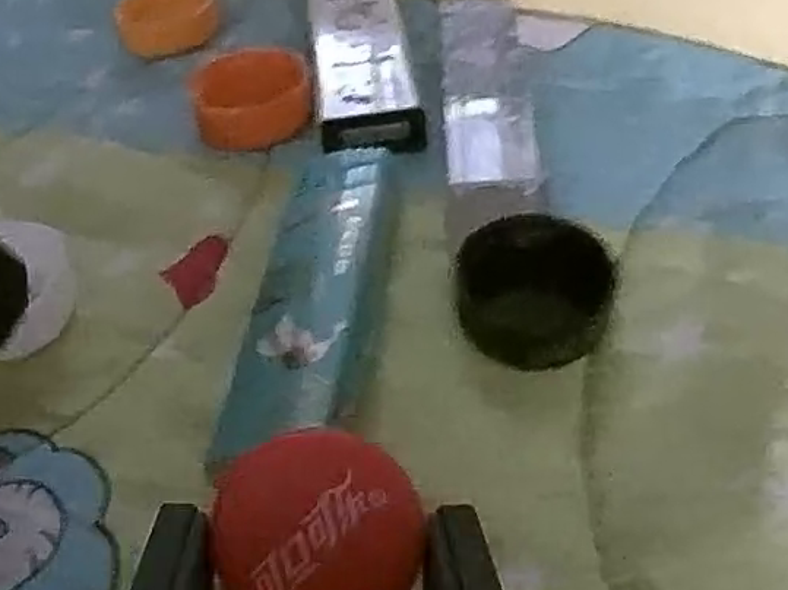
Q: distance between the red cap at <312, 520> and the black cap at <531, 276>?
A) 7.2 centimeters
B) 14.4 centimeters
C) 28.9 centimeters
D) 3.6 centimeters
A
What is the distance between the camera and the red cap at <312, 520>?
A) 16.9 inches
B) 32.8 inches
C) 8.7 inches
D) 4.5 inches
D
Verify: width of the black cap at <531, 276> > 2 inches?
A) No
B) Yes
A
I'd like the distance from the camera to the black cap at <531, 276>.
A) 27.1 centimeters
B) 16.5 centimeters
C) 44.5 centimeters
B
